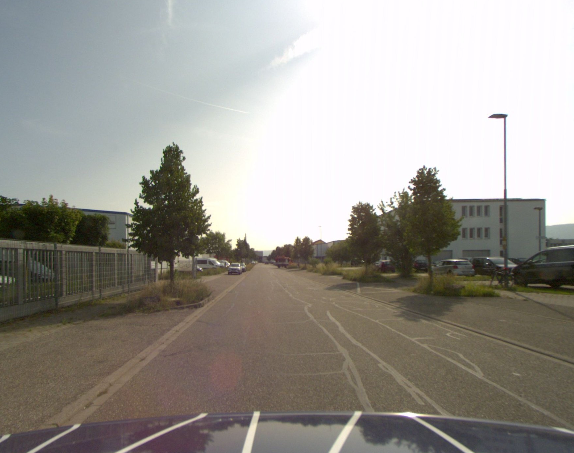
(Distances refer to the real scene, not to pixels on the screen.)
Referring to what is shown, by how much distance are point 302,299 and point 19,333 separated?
944 cm

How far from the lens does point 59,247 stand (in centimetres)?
1002

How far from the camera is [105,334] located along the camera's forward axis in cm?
626

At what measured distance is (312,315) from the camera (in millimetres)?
9007

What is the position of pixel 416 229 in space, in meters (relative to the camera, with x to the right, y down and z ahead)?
(5.88, 0.21, 14.63)

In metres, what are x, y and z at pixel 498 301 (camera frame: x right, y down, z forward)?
(7.62, 2.81, 11.50)

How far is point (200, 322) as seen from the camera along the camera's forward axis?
809 centimetres

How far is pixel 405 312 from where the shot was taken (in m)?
9.82

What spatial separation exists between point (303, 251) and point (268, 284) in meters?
33.3

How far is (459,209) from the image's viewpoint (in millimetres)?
44518

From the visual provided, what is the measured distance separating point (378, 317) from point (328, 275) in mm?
24284

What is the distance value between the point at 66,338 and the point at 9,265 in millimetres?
2943

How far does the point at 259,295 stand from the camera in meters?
14.7

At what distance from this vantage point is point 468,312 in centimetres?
951

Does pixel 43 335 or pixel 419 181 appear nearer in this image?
pixel 43 335

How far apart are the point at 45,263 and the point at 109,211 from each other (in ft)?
97.1

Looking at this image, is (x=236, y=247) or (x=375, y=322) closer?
(x=375, y=322)

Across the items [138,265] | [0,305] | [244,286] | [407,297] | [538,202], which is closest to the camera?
[0,305]

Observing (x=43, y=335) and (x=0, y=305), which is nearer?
(x=43, y=335)

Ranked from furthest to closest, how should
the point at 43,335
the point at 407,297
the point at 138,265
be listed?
the point at 138,265 → the point at 407,297 → the point at 43,335

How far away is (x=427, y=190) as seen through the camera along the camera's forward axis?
48.8ft

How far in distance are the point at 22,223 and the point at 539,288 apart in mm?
22517

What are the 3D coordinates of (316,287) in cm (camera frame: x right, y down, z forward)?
(182, 402, 1940)
